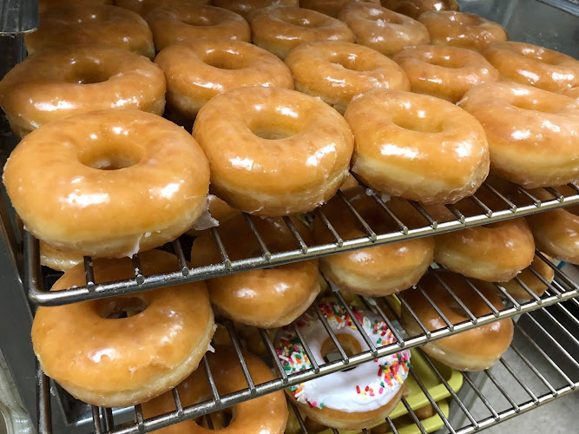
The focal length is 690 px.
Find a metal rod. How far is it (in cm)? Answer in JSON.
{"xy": [240, 355], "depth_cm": 39.4}
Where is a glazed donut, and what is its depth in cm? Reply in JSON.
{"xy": [108, 183], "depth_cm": 29.8}
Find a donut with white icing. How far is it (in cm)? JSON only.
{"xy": [344, 386], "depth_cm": 44.4}
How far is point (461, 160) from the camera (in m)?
0.356
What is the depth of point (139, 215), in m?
0.299
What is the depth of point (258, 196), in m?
0.336
